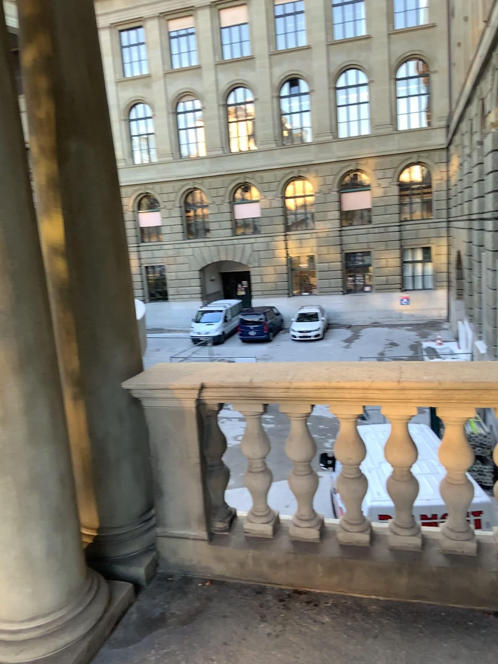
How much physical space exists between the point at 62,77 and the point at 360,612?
268 centimetres

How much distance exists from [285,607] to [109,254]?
179 centimetres

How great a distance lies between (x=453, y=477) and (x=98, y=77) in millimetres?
2381

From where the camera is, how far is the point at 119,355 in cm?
268

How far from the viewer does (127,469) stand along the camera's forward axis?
9.11 ft

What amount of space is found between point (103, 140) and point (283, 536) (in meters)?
2.05

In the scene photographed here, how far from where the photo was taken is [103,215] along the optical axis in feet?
8.44

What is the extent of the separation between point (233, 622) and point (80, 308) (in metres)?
1.55

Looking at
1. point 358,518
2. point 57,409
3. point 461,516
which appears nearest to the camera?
point 57,409

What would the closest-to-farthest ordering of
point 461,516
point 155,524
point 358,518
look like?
point 461,516, point 358,518, point 155,524

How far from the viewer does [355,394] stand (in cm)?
233

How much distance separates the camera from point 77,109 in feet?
8.18

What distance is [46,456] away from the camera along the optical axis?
2.10 m

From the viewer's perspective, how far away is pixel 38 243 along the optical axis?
214 centimetres

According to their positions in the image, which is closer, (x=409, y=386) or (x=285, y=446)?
(x=409, y=386)

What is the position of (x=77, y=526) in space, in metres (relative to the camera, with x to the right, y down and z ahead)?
(-0.71, 0.85, 2.31)

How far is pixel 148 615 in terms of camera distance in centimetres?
241

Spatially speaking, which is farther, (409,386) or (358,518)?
(358,518)

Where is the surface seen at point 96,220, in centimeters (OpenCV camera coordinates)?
(-71, -49, 256)

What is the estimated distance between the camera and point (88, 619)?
2.22m

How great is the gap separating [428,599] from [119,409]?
164 cm

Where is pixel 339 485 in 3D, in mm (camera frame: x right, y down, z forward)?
(422, 736, 2521)

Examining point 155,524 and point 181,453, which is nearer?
point 181,453
